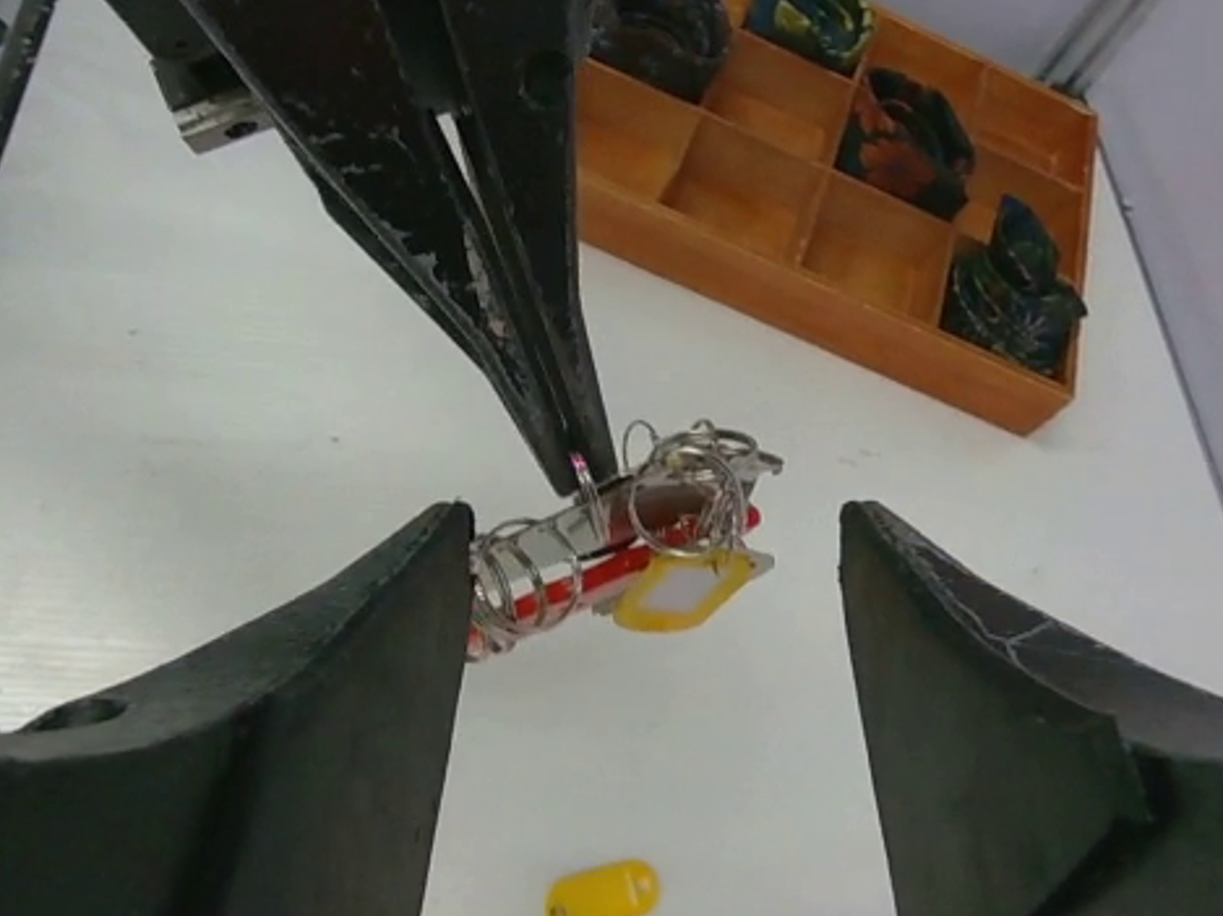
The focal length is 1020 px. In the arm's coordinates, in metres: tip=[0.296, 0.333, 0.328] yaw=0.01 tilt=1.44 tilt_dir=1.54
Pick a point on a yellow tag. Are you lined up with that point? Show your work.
Yellow tag: at (679, 591)
Spot straight below the gripper: (415, 833)
Error right in the image ≈ 0.024 m
Error up in the image ≈ 0.013 m
Image right, in the arm's axes = (cos(yaw), sin(yaw)) = (cos(0.01), sin(0.01)) = (1.000, 0.010)
Image up, in the arm's axes = (-sin(yaw), cos(yaw)) = (-0.010, 1.000)
Move = error right × image right + error up × image up = 0.024 × (1.000, 0.010) + 0.013 × (-0.010, 1.000) = (0.024, 0.013) m
New position = tip + move = (0.296, 0.333) + (0.024, 0.013) = (0.320, 0.346) m
Distance to move = √(0.024² + 0.013²) = 0.027 m
Lined up (within 0.02 m)? 0.027 ≥ 0.02, so no
